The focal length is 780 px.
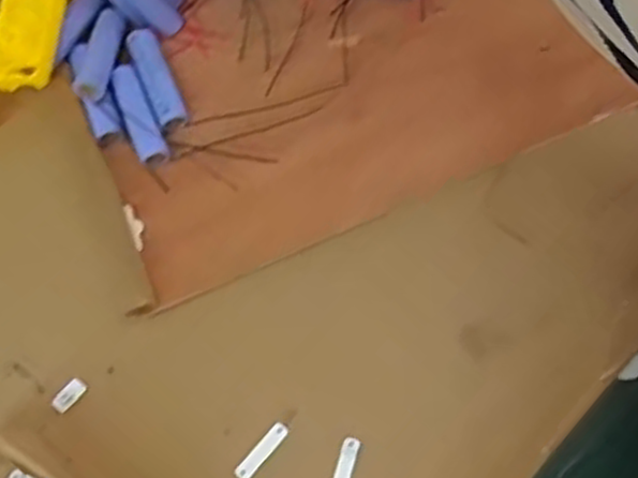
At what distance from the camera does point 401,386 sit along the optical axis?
1.547 ft

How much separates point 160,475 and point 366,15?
31.0 cm

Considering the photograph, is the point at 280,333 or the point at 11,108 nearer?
the point at 280,333

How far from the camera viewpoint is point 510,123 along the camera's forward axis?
472 millimetres

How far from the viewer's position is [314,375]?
0.480 meters

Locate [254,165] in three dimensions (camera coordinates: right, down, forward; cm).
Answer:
(-3.9, -4.6, 50.5)

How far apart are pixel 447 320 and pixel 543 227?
0.082m

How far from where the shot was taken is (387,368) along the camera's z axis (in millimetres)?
474

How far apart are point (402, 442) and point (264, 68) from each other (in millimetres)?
252

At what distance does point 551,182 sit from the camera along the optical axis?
46.5 cm

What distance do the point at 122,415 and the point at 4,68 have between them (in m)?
0.221

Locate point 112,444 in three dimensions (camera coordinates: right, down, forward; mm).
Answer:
(-121, 123, 495)

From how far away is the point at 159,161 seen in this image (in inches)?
20.32

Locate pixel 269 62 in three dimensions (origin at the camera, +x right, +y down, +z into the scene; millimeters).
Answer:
(-30, -114, 518)

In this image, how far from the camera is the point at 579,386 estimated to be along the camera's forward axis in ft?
1.489

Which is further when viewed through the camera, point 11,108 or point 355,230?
point 11,108

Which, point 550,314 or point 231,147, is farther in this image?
point 231,147

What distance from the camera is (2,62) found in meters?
0.508

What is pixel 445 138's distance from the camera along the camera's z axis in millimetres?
477

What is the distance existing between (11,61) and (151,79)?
8.0 centimetres

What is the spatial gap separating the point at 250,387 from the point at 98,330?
0.342ft
